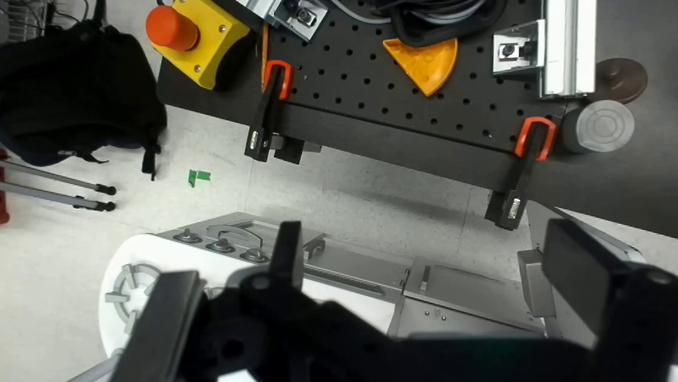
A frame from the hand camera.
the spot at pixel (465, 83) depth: 48.4cm
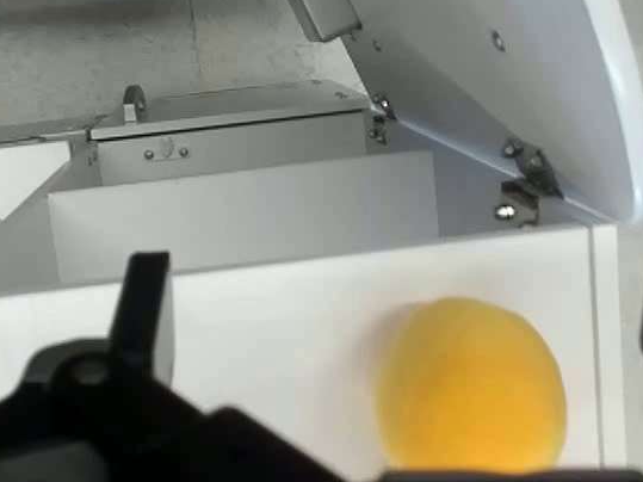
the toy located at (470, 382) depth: 27.8cm
